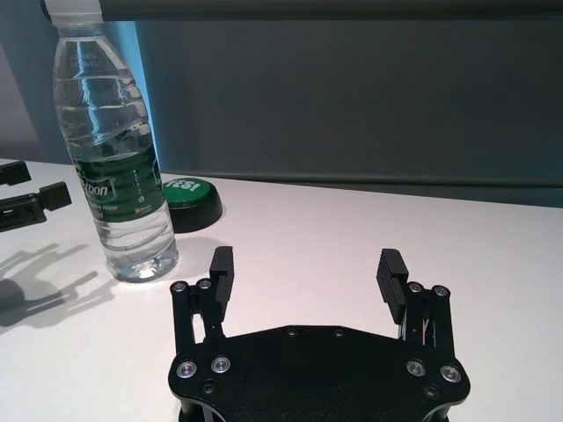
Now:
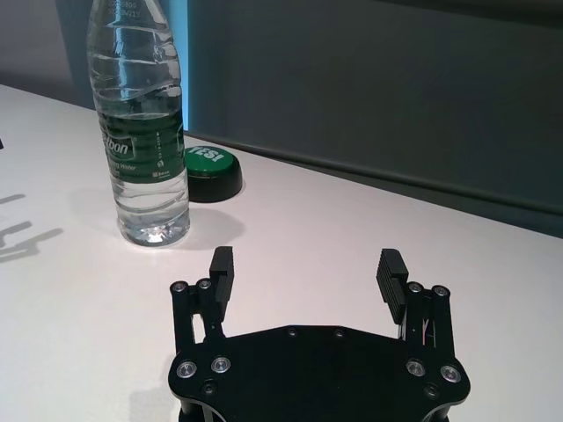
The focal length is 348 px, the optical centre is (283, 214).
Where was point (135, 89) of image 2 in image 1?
[106, 133]
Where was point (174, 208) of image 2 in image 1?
[161, 242]
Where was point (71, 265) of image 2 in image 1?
[67, 314]
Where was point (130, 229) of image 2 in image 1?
[121, 269]
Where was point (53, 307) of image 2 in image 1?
[55, 357]
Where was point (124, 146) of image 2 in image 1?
[103, 188]
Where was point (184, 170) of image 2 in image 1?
[164, 202]
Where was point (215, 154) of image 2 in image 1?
[192, 184]
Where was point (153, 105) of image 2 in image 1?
[125, 145]
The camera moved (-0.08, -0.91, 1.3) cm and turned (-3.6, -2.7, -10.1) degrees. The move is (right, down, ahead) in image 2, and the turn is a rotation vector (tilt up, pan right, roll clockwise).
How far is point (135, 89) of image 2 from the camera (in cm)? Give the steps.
In image 1: (106, 133)
Lens distortion: small
With the camera's turn undone = (106, 133) rotated by (3.6, 2.7, 10.1) degrees = (142, 83)
Disparity in x = 142 - 135 = 7 px, too small to triangulate
Estimated depth: about 23.7 cm
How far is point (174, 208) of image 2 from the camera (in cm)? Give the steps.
In image 1: (161, 242)
Lens distortion: small
With the camera's turn undone = (161, 242) rotated by (3.6, 2.7, 10.1) degrees = (178, 200)
Disparity in y = 200 - 208 = -8 px, too small to triangulate
Estimated depth: about 30.6 cm
